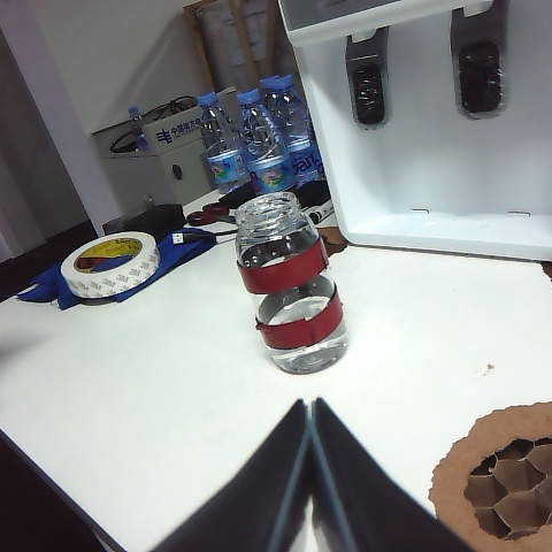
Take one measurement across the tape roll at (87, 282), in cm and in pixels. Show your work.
True size ≈ 11.4 cm
Edge pixels: (65, 281), (156, 248)
Size in the image = √((156 - 65)² + (281 - 248)²) = 97 px
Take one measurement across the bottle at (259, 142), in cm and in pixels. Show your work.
True size ≈ 6.2 cm
Edge pixels: (242, 148), (281, 135)
Size in the image = √((281 - 242)² + (148 - 135)²) = 41 px
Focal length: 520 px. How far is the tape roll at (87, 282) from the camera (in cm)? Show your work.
Depth = focal length · true size / size in the image = 520 · 11.4 / 97 = 61.1 cm
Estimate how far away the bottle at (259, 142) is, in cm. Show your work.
Depth = focal length · true size / size in the image = 520 · 6.2 / 41 = 78.6 cm
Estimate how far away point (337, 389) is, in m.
0.377
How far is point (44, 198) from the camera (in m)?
3.994
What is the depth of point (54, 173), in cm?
400.8
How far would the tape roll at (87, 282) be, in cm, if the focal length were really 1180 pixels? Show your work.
Depth = focal length · true size / size in the image = 1180 · 11.4 / 97 = 138.7 cm
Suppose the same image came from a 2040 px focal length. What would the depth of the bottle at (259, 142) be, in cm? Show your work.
Depth = focal length · true size / size in the image = 2040 · 6.2 / 41 = 308.5 cm
